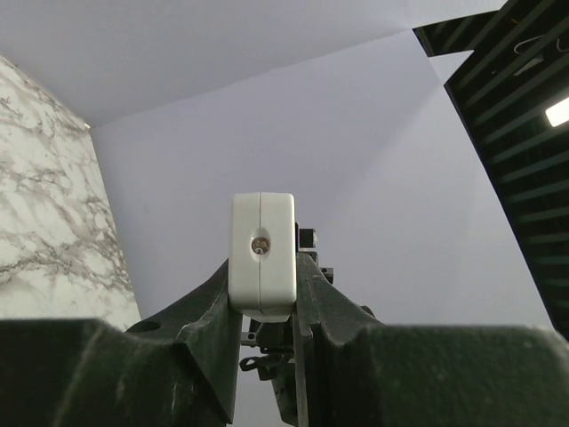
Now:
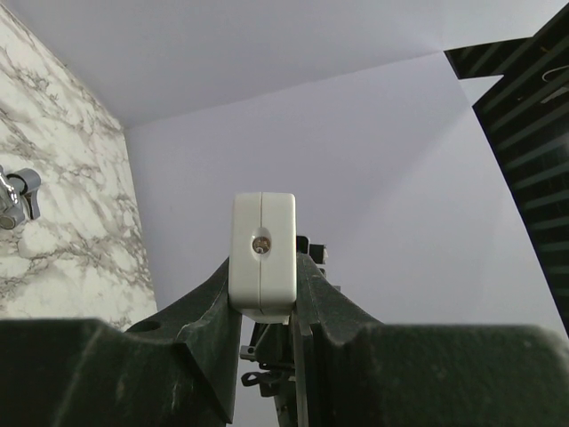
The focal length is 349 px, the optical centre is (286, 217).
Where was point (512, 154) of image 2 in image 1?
[487, 128]
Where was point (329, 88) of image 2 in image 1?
[298, 73]
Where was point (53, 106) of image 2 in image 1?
[5, 110]
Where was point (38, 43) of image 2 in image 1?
out of view
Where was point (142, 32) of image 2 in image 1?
[95, 26]
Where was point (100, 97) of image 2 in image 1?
[60, 97]
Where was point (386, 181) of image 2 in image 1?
[361, 165]
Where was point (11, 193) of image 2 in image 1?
out of view
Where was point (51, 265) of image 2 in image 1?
[14, 277]
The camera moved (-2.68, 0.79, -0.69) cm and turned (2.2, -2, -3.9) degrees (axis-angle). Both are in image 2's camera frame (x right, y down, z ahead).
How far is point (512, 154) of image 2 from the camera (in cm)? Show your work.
Match in image 1: (487, 128)
Lens distortion: small
With the camera's turn undone = (487, 128) rotated by (-2.2, 2, 3.9) degrees = (507, 155)
Shift in x = 507 - 512 = -5 px, too small to triangulate
Estimated depth: about 246.6 cm
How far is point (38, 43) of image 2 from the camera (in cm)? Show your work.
Match in image 1: out of view, so can't triangulate
Estimated depth: about 59.9 cm
